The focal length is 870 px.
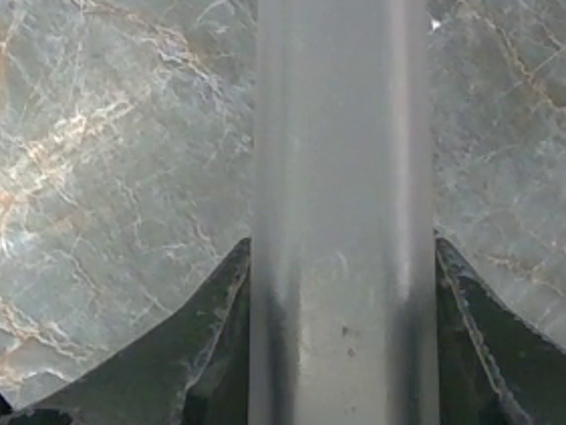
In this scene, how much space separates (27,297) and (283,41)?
7.78 inches

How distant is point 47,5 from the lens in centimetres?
26.3

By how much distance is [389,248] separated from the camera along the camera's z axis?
0.122 meters

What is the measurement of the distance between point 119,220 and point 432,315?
18.9cm

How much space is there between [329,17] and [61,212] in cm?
18.1

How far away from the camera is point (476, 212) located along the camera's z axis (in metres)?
0.299

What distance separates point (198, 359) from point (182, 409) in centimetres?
1.5

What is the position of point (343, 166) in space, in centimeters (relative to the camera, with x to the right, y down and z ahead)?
(0.9, -0.7, 12.3)

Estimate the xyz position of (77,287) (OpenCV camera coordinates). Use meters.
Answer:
(-0.068, 0.024, 0.299)

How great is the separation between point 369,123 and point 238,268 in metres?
0.028

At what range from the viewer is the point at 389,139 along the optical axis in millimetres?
124

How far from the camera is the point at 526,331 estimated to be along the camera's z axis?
0.100 metres

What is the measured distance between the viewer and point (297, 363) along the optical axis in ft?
0.394

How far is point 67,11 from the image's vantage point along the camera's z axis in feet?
0.867

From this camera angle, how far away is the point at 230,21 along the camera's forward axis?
0.881 feet

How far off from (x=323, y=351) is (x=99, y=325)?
198mm

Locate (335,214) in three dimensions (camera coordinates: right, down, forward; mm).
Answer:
(8, 0, 123)

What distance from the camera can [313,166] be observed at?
0.124 meters
